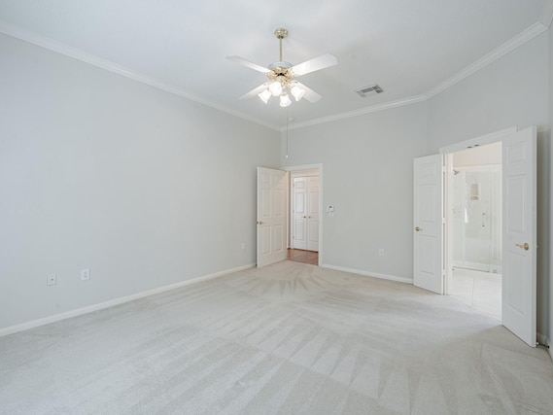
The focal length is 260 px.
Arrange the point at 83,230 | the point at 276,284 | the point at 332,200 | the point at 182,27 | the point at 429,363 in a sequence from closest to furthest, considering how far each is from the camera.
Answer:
the point at 429,363, the point at 182,27, the point at 83,230, the point at 276,284, the point at 332,200

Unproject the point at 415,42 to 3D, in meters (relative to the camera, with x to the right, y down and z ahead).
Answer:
(1.52, -1.80, 2.82)

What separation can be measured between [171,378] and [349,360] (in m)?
1.45

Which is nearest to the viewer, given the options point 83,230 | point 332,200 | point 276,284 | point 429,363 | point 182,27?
point 429,363

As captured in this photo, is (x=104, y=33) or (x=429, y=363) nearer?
(x=429, y=363)

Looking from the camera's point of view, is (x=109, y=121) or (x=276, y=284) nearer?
(x=109, y=121)

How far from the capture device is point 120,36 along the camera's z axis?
2.76 meters

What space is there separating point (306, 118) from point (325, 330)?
4.12 m

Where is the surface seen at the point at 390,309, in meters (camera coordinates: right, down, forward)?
(1.45, 1.30, 3.29)

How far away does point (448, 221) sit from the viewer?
3862 mm

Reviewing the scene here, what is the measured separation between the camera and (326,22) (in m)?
2.50

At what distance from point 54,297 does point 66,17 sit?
2898 millimetres

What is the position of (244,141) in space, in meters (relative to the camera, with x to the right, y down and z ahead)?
(-0.64, -1.33, 5.25)

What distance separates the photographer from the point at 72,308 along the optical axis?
10.1 ft

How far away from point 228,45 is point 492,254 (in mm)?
5978

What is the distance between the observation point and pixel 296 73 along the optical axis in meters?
2.56

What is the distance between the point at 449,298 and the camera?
144 inches

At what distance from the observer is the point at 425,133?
4.26 meters

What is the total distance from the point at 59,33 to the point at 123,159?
142cm

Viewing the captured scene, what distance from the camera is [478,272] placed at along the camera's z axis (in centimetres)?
504

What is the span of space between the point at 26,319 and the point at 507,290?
514cm

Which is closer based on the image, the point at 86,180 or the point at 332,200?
the point at 86,180

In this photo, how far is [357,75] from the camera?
355 centimetres
